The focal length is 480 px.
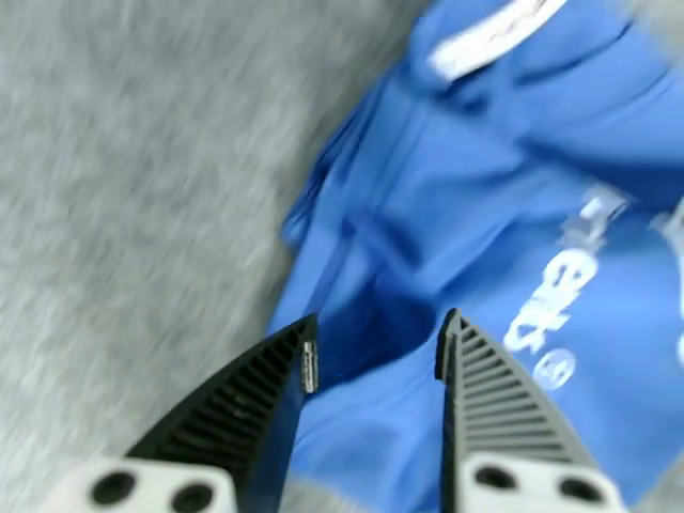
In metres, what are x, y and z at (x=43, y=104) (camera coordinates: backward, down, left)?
(-0.183, -0.058, 0.113)

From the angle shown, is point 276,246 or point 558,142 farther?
point 276,246

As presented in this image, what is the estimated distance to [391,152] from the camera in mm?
165

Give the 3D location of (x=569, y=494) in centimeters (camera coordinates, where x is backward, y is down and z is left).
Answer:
(-7.5, 3.7, -3.5)

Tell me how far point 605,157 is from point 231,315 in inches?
6.06

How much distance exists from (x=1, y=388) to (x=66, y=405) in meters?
0.028

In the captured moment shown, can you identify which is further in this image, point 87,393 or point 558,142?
point 87,393

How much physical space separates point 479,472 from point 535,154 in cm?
12.8

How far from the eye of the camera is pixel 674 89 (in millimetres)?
162

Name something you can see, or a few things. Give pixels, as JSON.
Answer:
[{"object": "blue shirt", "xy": [503, 204]}]

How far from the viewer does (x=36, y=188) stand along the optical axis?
0.621 ft

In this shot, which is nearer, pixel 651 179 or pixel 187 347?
pixel 651 179

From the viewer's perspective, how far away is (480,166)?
0.543 ft

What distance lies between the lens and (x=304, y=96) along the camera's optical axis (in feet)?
0.595

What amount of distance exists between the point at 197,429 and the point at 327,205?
0.336 feet

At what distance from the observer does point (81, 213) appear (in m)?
0.191

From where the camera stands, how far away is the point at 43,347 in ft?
0.661

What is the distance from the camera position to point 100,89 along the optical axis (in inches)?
7.16
